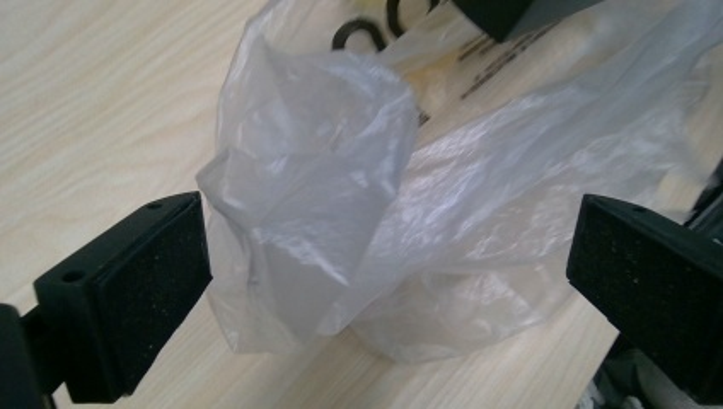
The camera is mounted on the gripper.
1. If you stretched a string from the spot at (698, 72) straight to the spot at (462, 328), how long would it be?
The distance separating the spot at (698, 72) and the spot at (462, 328) is roughly 9.9 in.
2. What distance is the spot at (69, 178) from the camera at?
The spot at (69, 178) appears at a camera distance of 7.6 in.
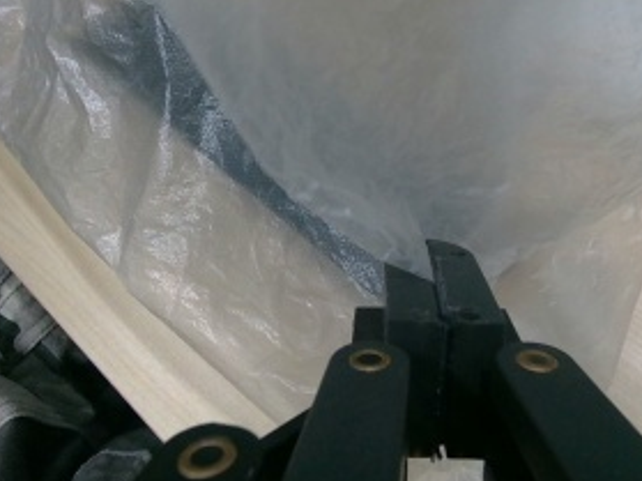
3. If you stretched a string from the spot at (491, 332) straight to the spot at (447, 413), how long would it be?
The distance separating the spot at (491, 332) and the spot at (447, 413) is roughly 0.6 in.
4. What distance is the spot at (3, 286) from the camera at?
The spot at (3, 286) appears at a camera distance of 12.0 in.
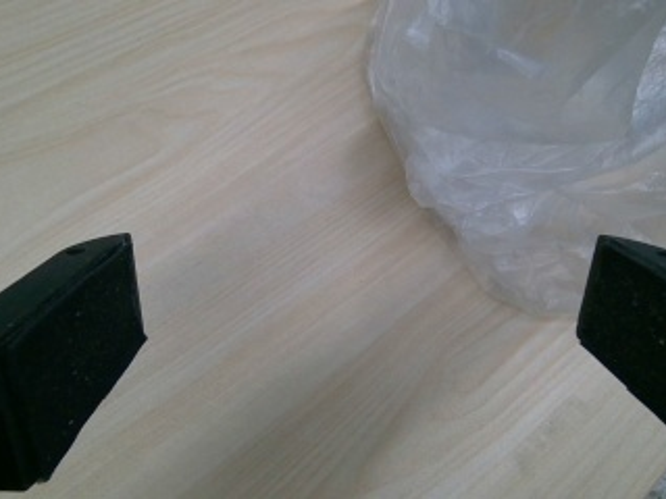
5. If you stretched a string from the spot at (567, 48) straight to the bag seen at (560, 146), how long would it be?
The distance separating the spot at (567, 48) and the bag seen at (560, 146) is roughly 2.2 in.
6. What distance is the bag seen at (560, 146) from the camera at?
The bag seen at (560, 146) appears at a camera distance of 8.9 in.
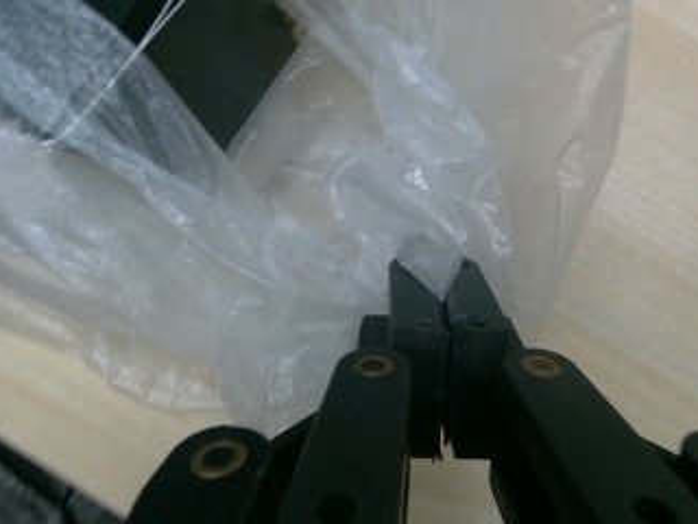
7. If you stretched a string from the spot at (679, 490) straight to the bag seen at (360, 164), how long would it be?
The distance separating the spot at (679, 490) and the bag seen at (360, 164) is roughly 3.2 in.
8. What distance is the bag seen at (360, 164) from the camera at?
The bag seen at (360, 164) appears at a camera distance of 4.2 in.
